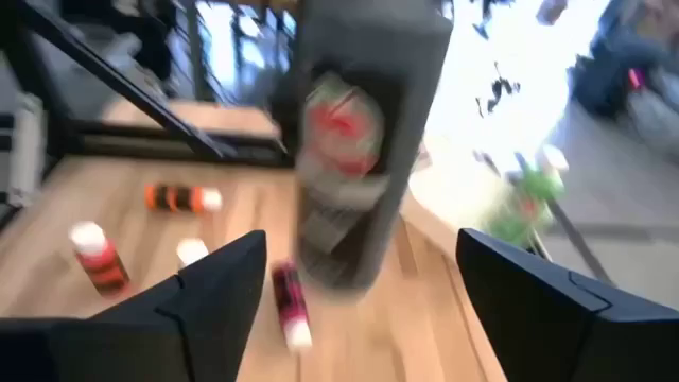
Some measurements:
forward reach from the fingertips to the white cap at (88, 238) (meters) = 0.201
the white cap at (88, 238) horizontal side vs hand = left
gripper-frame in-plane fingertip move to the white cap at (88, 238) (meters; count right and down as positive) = (-0.256, 0.109)
